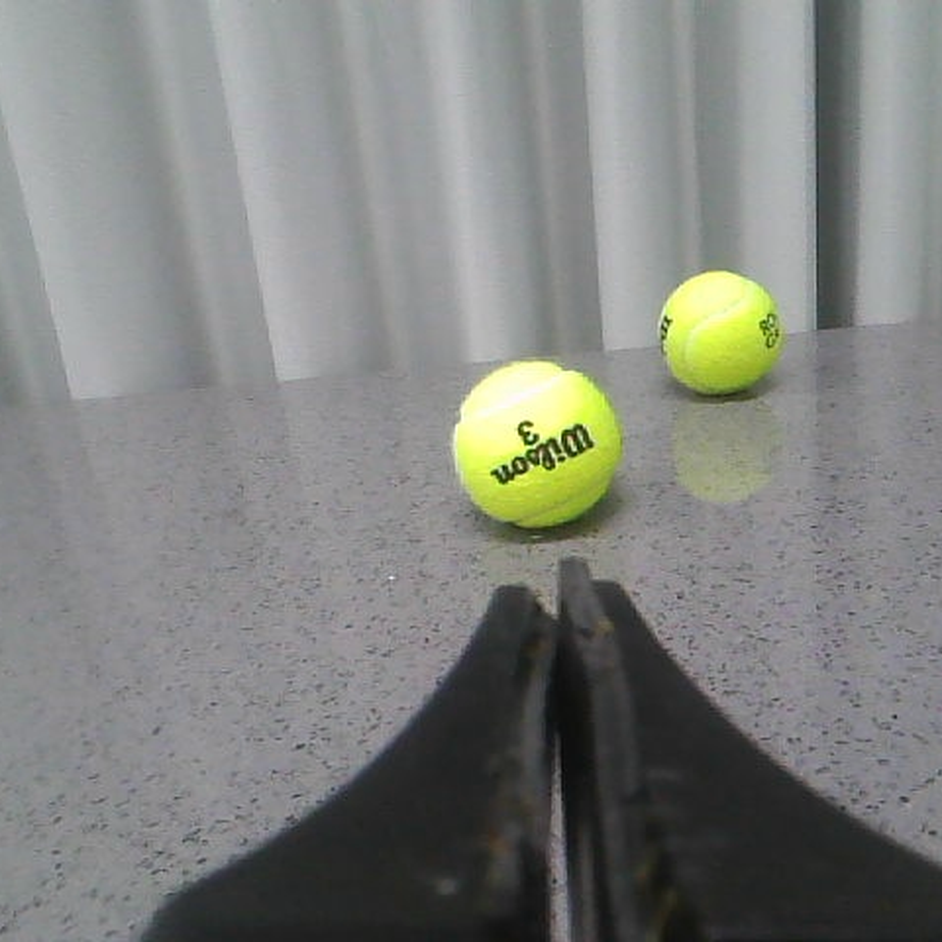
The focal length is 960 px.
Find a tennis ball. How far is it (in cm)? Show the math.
Position in the image: (536, 442)
Opposite edges: (454, 444), (621, 444)
Size in pixels = 621 - 454 = 167 px
Actual size ≈ 6.7 cm
Depth = focal length × actual size / size in pixels = 960 × 6.7 / 167 = 38.5 cm
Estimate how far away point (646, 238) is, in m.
0.656
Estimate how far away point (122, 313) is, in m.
0.666
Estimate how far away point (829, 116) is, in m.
0.642
